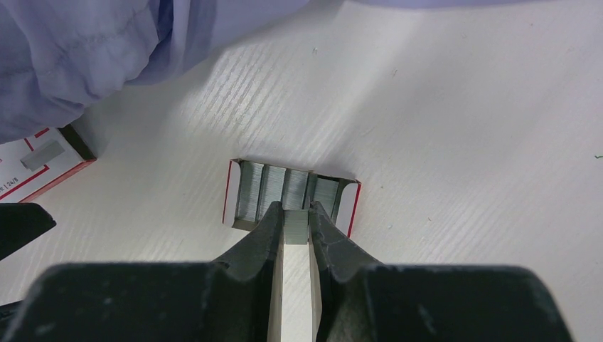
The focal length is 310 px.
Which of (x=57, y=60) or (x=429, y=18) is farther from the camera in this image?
(x=429, y=18)

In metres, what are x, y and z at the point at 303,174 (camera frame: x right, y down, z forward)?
(0.002, 0.002, 0.173)

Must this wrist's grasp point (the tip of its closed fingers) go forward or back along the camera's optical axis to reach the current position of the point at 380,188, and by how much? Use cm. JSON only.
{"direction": "forward", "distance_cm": 2.7}

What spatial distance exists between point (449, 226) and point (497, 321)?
6.46 inches

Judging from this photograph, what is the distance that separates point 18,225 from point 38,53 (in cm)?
8.0

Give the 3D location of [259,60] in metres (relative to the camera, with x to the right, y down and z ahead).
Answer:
(-0.022, -0.060, 0.165)

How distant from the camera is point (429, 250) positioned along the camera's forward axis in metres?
0.183

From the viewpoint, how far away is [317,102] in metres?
0.168

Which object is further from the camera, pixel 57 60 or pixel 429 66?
pixel 429 66

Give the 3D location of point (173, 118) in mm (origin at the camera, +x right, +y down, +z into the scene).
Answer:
(-72, -30, 174)

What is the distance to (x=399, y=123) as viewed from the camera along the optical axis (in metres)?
0.168

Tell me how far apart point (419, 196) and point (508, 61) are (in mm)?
83

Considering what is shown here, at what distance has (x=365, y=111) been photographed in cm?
16.8

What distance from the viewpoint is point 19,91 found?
0.371 ft

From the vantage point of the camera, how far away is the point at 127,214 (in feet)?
0.619

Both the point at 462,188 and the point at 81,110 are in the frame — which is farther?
the point at 462,188

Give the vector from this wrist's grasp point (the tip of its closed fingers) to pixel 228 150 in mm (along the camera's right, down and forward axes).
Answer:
(-39, -29, 27)

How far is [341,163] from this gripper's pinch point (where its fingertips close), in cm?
4.2

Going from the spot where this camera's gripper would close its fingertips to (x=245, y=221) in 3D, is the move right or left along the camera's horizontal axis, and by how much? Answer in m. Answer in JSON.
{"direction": "left", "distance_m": 0.029}

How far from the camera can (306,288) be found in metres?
0.193

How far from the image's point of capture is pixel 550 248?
7.05 inches

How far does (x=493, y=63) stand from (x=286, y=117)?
11.2 cm

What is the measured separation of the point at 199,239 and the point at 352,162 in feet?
0.343

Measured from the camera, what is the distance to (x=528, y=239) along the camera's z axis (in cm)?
17.9

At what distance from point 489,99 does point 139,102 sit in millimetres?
193
